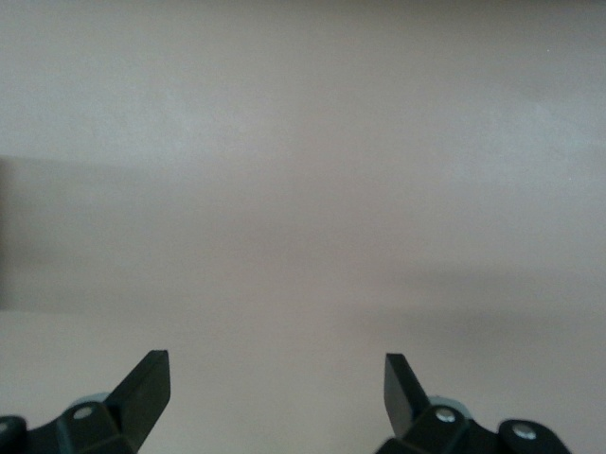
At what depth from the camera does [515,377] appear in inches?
23.48

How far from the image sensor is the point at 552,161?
21.92 inches

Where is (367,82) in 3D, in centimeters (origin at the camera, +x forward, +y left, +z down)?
(55.2, -9.4, -22.0)

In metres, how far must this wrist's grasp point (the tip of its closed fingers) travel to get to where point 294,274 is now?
0.425

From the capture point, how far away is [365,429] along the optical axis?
61.5 centimetres

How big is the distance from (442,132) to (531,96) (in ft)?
0.468

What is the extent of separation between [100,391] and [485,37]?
0.840 meters

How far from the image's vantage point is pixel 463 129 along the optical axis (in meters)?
0.555

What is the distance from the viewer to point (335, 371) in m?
0.605

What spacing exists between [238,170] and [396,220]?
0.851 feet

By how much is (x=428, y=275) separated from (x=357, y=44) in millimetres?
372

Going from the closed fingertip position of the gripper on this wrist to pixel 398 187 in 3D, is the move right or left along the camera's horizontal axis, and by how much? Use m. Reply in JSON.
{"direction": "right", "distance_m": 0.155}

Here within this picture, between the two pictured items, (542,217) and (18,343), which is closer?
(542,217)

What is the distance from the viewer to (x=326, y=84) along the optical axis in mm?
554

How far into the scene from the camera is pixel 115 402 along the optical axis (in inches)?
4.43

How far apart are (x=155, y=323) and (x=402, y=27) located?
0.607 metres

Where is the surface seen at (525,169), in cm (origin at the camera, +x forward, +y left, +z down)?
(55.9, -33.9, -9.0)

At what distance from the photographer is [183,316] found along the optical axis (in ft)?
1.975

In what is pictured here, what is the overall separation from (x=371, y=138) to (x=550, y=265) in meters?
0.348

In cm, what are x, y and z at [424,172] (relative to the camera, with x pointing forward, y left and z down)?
(56.5, -18.4, -8.6)

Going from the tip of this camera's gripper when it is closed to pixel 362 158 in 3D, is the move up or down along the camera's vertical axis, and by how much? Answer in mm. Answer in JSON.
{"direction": "up", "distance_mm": 168}

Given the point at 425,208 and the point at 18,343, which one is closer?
the point at 425,208

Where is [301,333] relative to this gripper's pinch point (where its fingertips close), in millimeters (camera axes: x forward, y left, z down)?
(435, -5, 112)

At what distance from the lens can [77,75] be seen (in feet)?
1.847

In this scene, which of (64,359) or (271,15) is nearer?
(271,15)
